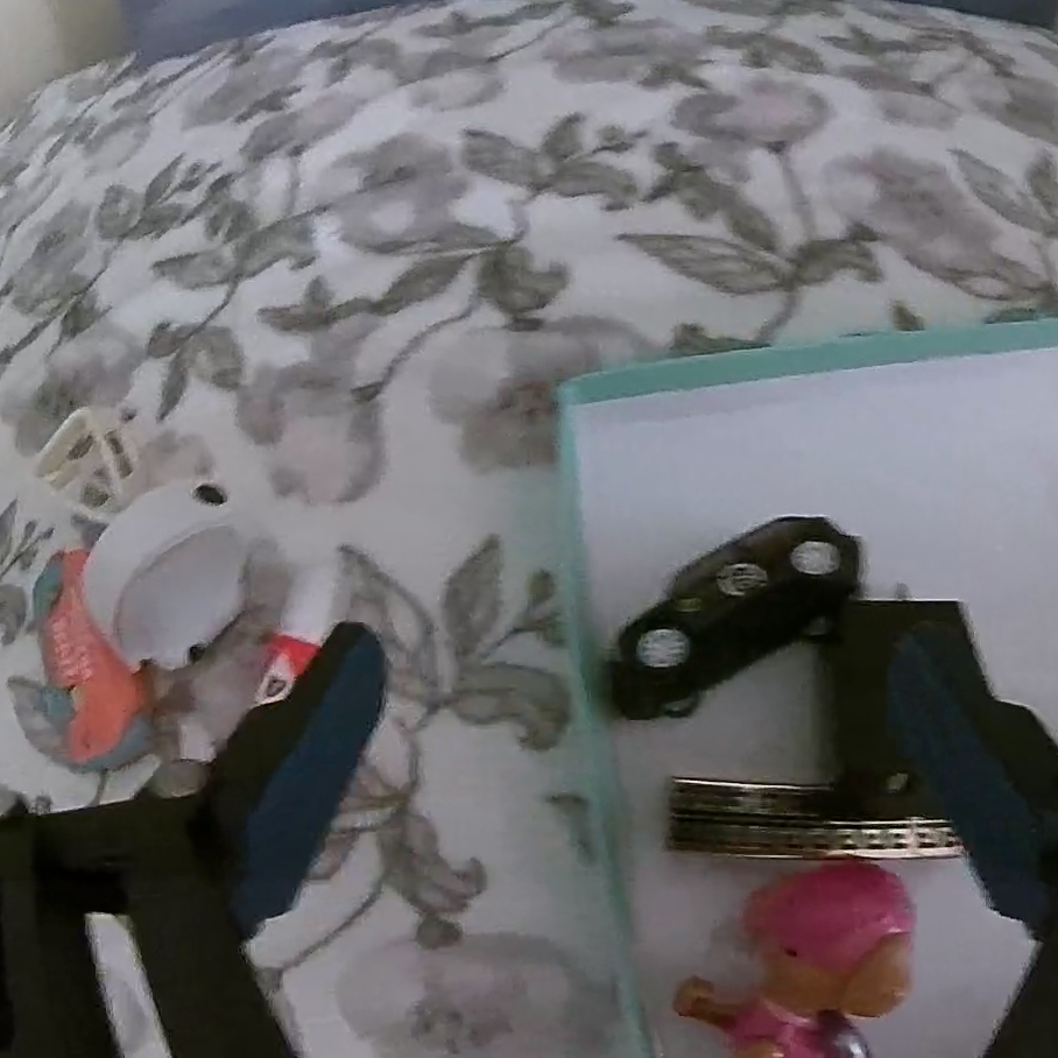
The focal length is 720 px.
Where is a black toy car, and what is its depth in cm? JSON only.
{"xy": [736, 613], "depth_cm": 16.7}
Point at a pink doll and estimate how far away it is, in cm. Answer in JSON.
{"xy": [802, 1001], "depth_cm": 12.6}
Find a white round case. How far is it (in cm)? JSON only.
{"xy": [171, 572], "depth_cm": 17.4}
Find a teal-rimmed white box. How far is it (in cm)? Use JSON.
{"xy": [572, 524], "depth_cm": 18.3}
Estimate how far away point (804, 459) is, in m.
0.215
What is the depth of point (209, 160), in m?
0.291
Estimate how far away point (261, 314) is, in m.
0.247
